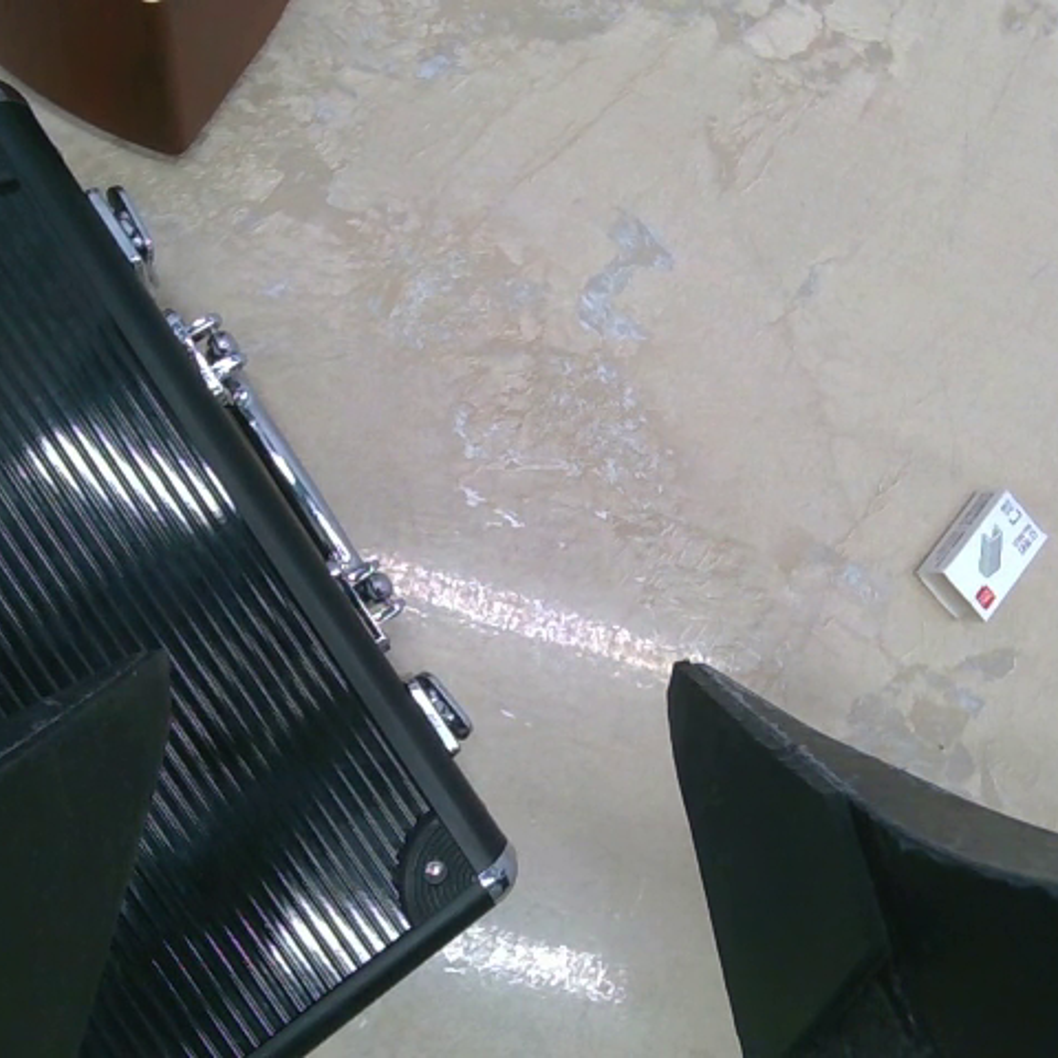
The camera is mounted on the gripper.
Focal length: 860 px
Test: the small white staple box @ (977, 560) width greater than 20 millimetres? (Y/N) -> Y
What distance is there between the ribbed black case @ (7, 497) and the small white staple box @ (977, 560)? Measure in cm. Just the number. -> 37.2
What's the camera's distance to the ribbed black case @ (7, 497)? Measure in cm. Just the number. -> 23.9
